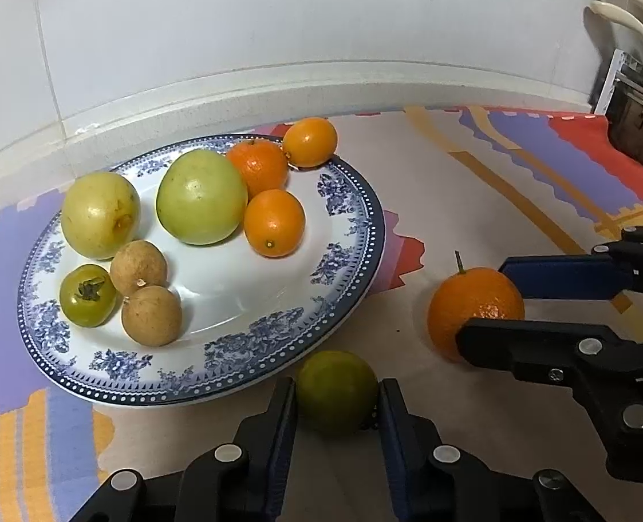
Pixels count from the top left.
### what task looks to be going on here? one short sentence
Two grippers seem to be picking up fruit next to a plate, probably to put it on there.

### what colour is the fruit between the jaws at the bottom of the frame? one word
Green

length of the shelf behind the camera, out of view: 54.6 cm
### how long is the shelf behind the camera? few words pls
54.6 cm long

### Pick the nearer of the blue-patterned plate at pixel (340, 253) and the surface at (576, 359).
The surface at (576, 359).

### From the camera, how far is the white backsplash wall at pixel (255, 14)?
9.0 inches.

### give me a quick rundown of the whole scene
An oval plate with a blue floral rim sits on a multicoloured cloth against a white tiled wall, holding a mix of green, brown and orange fruit. Two black grippers reach in from the bottom and right, each with a round fruit at its jaws. Part of a dark container shows at the top right.

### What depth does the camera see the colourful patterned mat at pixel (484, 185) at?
9.8 inches.

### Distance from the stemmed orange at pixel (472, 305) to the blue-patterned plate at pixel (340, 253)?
2.8 inches.

